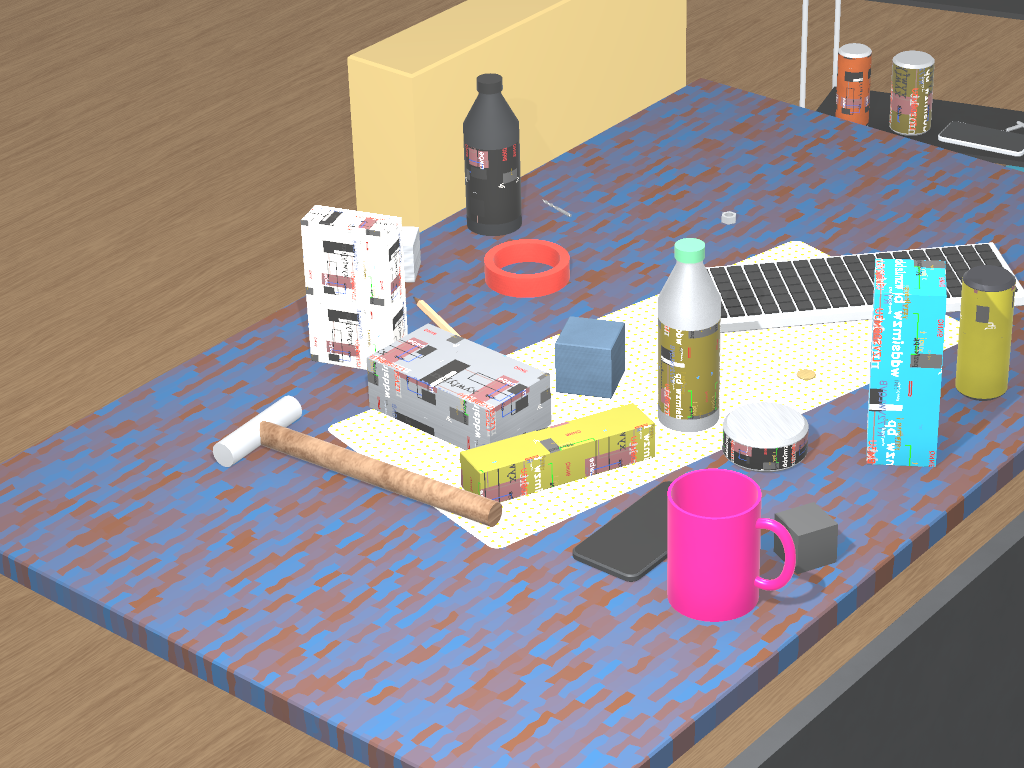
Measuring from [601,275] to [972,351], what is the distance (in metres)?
0.476

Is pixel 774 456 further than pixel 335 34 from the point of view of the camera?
No

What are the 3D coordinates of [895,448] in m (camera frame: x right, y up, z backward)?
(0.377, -0.063, -2.541)

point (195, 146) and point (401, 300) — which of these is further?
point (195, 146)

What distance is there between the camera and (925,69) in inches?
160.20

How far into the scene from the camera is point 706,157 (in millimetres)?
3176

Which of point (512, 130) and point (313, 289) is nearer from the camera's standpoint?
point (313, 289)

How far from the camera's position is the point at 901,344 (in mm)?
2482

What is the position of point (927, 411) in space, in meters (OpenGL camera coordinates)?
(0.405, -0.027, -2.516)

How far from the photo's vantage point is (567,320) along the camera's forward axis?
8.870ft

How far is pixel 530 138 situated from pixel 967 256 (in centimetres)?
115.5

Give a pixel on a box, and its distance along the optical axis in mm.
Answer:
(558,454), 2518 mm

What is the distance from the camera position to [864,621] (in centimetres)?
341.9

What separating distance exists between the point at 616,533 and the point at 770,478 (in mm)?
187

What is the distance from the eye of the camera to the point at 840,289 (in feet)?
9.321

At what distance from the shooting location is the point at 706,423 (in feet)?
8.584

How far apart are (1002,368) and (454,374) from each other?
0.560 meters

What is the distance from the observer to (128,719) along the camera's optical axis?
10.761 ft
